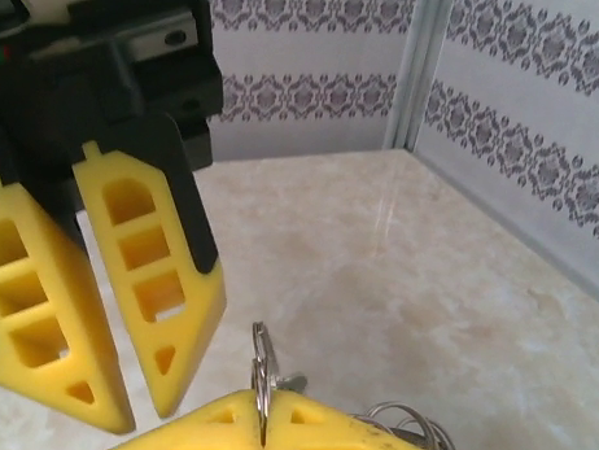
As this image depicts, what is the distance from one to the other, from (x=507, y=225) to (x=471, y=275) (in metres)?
0.17

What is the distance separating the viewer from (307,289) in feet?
1.64

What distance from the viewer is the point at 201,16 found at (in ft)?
0.44

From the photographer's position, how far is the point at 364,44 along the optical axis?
2.547 feet

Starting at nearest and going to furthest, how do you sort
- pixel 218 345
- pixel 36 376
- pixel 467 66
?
1. pixel 36 376
2. pixel 218 345
3. pixel 467 66

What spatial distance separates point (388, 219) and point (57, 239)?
53.8cm

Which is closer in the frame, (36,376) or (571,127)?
(36,376)

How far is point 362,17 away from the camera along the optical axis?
75.2 cm

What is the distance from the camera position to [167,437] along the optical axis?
0.07 m

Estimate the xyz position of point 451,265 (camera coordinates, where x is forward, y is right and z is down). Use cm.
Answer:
(56.6, 16.5, 4.4)

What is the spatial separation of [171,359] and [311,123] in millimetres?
724

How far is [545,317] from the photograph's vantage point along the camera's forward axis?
0.51 m

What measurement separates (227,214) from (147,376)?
490mm

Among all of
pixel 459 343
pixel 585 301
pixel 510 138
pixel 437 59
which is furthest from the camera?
pixel 437 59

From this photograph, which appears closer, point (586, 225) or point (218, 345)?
point (218, 345)

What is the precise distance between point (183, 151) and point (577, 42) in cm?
60.6

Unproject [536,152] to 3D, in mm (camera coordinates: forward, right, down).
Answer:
(650, 292, -90)

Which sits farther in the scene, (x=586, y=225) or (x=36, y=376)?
(x=586, y=225)

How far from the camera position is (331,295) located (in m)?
0.50

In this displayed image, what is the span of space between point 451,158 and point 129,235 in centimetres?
73.6

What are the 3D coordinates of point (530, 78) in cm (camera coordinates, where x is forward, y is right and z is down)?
(64.6, 28.4, -18.1)

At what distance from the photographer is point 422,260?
56.9 centimetres

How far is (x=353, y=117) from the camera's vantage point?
2.751 feet
